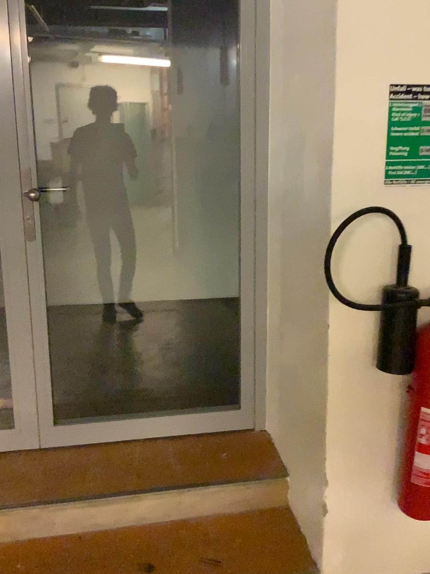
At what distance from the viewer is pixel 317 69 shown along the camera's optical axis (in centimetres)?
191

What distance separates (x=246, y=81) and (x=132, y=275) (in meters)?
2.52

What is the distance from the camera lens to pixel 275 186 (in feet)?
7.63

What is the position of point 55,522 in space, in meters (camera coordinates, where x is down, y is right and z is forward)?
(0.82, -0.56, 2.29)

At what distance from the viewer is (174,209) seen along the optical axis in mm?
4723

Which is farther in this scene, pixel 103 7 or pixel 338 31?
pixel 103 7

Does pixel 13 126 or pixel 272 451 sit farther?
pixel 272 451

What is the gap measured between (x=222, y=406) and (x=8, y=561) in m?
1.04

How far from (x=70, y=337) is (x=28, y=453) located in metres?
1.72

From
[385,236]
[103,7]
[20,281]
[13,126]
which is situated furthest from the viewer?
[103,7]

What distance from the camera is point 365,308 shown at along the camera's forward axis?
188 centimetres

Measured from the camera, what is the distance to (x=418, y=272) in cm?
190

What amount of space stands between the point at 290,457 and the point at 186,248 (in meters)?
2.70

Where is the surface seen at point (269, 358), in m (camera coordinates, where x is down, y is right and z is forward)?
(0.29, 0.22, 2.61)

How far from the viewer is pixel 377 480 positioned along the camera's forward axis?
2.05 m

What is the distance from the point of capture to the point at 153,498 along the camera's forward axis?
238cm

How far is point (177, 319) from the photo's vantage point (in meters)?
4.53

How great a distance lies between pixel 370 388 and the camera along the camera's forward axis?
6.44 ft

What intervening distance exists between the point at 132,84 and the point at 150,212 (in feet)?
3.02

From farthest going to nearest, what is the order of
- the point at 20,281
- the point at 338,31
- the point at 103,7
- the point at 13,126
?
the point at 103,7 > the point at 20,281 > the point at 13,126 > the point at 338,31

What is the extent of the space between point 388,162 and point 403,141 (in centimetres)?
7

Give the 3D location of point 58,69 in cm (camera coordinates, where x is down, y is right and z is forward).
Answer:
(-151, -109, 440)

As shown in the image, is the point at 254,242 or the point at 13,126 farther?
the point at 254,242
